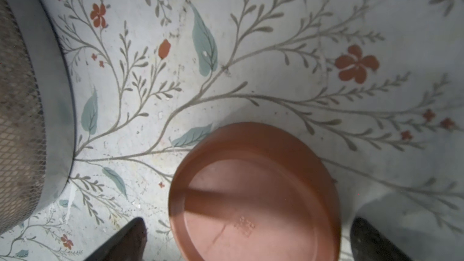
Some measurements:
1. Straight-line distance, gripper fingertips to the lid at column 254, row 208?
Around 1.7 cm.
